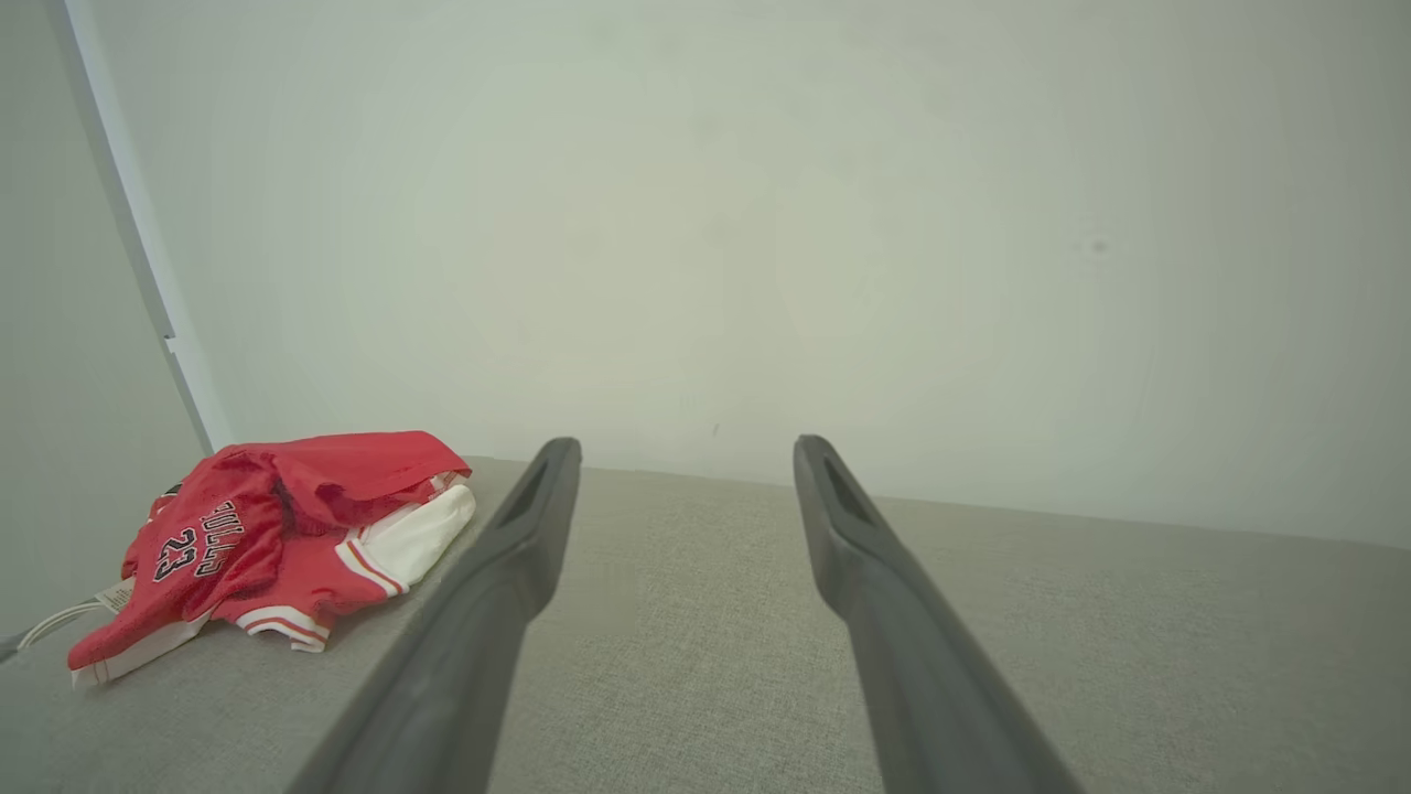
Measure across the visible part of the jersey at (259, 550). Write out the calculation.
Physical size ≈ 26.5 cm
Opposite edges: (121, 572), (472, 518)
Apparent size = √((472 − 121)² + (572 − 518)²) = 355 px
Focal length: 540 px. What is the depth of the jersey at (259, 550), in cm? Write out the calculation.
Distance = focal length × physical size ÷ apparent size = 540 × 26.5 ÷ 355 = 40.3 cm
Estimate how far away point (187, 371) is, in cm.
94.5
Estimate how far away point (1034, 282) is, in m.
0.472
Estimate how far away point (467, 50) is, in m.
0.605
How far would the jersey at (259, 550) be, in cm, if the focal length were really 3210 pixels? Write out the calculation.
Distance = focal length × physical size ÷ apparent size = 3210 × 26.5 ÷ 355 = 239.6 cm
